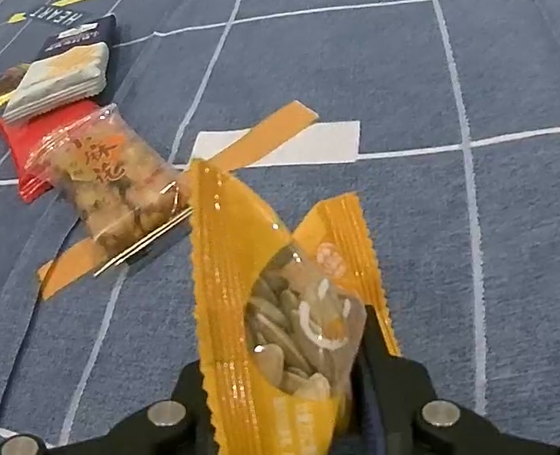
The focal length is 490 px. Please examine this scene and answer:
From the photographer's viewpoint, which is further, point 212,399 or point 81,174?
point 81,174

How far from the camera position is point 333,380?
0.298ft

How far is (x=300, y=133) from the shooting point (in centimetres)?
20.4

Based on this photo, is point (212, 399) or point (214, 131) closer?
point (212, 399)

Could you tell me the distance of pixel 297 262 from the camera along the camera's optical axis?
97mm

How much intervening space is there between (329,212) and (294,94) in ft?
0.366

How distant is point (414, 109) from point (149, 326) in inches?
5.36

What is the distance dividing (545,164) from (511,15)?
11.4 cm

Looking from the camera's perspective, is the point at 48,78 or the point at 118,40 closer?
the point at 48,78

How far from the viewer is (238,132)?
0.215 metres

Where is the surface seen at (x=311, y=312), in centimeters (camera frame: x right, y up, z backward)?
(0.6, -1.7, -9.5)

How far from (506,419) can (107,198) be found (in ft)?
0.522

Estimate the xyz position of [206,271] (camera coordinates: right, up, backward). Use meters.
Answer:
(-0.012, -0.007, -0.081)

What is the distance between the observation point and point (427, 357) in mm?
132

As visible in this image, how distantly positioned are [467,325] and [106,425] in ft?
0.382

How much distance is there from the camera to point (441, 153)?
178 mm

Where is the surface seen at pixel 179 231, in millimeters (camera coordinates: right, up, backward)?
(-39, -2, -186)

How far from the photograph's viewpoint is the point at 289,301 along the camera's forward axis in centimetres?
9.2

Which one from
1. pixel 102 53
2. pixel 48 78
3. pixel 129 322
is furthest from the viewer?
pixel 102 53

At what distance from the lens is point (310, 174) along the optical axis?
0.616 ft

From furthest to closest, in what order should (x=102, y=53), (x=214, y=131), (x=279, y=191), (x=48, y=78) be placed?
(x=102, y=53) > (x=48, y=78) > (x=214, y=131) > (x=279, y=191)

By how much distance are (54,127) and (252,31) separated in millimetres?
127

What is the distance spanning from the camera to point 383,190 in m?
0.174
